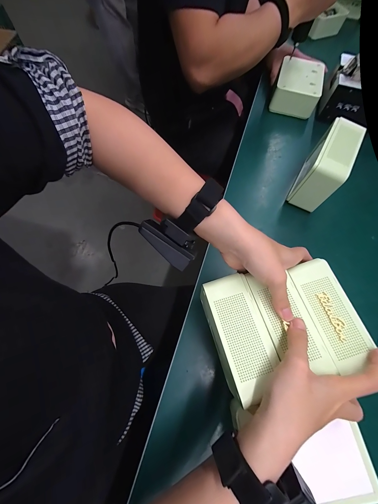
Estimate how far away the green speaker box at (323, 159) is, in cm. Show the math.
Edges: (356, 123), (300, 208)
Physical size ≈ 19.4 cm
Apparent size = sqrt((356 - 300)^2 + (208 - 123)^2) = 102 px
Focal length ≈ 210 px
Depth = focal length * physical size / apparent size = 210 * 19.4 / 102 = 39.9 cm
